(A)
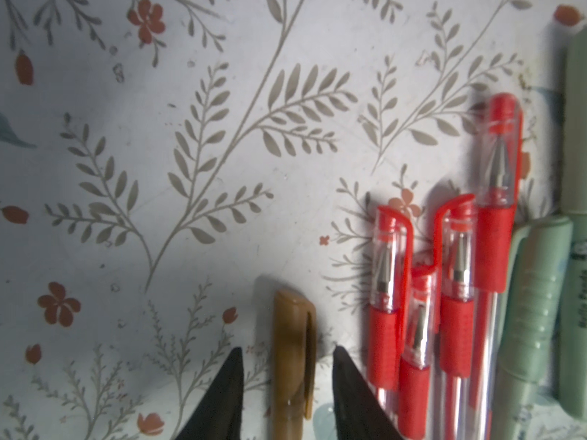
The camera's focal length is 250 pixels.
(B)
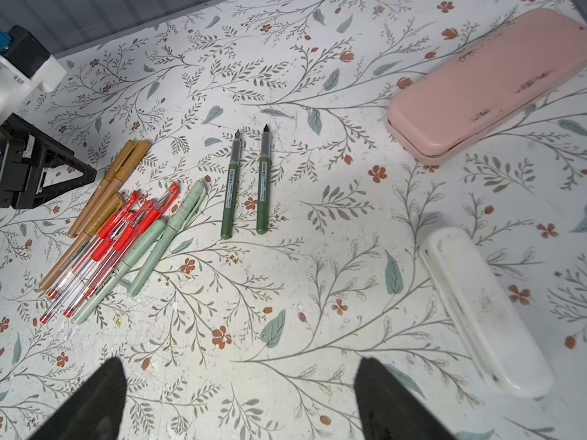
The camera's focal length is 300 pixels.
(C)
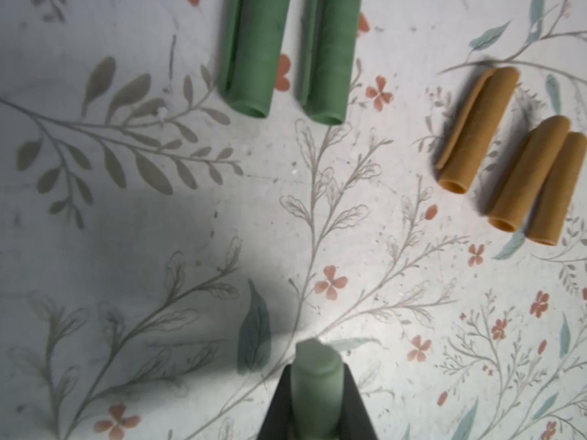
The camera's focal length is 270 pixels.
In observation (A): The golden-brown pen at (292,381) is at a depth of 9.7 cm.
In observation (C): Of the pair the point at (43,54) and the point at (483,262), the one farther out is the point at (483,262).
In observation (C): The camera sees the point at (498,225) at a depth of 12.7 cm.
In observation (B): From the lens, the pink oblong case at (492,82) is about 28.5 cm away.
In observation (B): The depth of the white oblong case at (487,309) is 22.1 cm.
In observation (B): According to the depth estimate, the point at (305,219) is 30.2 cm from the camera.
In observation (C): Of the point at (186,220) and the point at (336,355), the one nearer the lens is the point at (336,355).
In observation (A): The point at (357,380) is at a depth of 7.6 cm.
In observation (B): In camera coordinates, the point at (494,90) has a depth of 28.2 cm.
